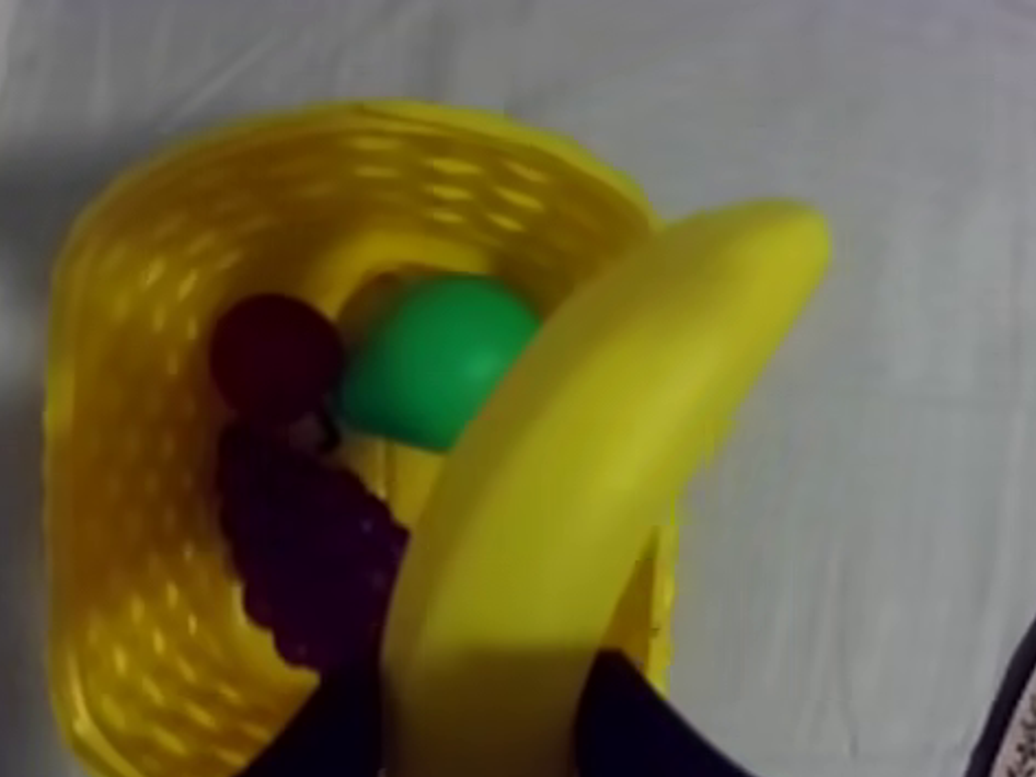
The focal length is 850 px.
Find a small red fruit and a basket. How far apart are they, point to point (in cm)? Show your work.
Small red fruit: at (274, 351), depth ≈ 30.0 cm
Basket: at (141, 329), depth ≈ 28.0 cm
Difference across the image ≈ 4.5 cm
Depth difference = 30.0 − 28.0 = 2.0 cm
Distance = √(difference across the image² + depth difference²) = √(4.5² + 2.0²) = 4.9 cm
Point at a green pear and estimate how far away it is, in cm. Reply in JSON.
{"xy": [445, 360], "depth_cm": 28.8}
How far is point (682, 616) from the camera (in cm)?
35.7
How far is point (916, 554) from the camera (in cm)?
35.1
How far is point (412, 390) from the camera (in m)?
0.290
